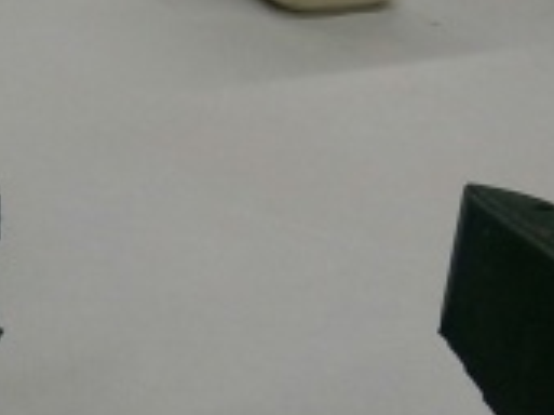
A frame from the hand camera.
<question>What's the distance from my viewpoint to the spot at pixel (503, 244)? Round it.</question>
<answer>10 centimetres.</answer>
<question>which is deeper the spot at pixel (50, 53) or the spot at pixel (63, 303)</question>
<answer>The spot at pixel (50, 53).</answer>
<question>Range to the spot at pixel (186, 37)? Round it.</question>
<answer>31 centimetres.</answer>
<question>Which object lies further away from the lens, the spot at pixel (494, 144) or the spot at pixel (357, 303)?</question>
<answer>The spot at pixel (494, 144).</answer>
